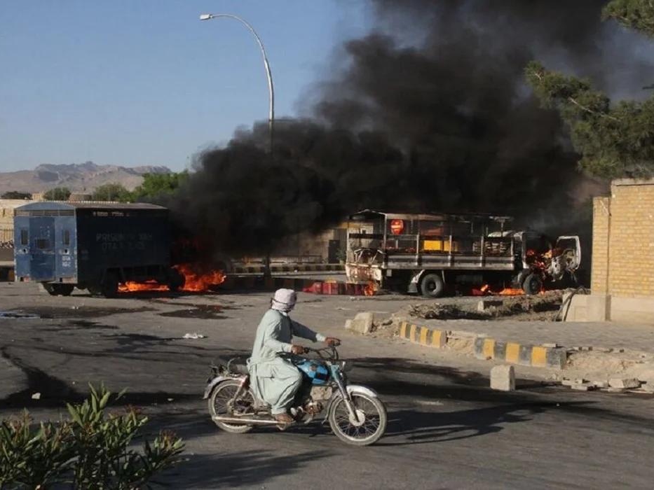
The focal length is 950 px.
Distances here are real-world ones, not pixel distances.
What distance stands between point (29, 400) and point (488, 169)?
23.9 m

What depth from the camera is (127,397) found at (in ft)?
33.8

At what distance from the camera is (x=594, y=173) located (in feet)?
51.1

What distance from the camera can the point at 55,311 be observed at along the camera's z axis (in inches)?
833

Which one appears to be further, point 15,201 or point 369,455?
point 15,201

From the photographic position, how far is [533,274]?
2868 cm

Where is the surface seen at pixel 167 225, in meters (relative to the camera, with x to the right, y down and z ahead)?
(-4.70, -0.57, 27.72)

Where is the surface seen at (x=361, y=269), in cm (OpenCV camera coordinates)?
(98, 71, 2716)

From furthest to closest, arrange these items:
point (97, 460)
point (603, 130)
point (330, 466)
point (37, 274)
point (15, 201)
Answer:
point (15, 201) > point (37, 274) > point (603, 130) > point (330, 466) > point (97, 460)

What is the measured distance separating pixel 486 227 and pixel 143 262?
10178 millimetres

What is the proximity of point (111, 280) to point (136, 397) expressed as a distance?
1525 cm

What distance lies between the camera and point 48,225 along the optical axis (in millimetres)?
24253

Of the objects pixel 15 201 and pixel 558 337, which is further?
pixel 15 201

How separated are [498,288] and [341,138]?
23.6 feet

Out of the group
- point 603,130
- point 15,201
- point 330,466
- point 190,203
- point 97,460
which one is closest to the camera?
point 97,460

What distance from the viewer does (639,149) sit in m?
15.0

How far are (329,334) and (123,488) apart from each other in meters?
13.3

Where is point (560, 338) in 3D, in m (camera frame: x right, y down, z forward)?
(3.86, 1.55, 15.83)

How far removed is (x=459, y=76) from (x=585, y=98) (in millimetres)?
16654

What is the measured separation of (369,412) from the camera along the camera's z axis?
8.23 m

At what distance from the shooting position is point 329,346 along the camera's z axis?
337 inches

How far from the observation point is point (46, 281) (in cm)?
2414

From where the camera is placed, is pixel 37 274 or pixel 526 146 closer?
pixel 37 274
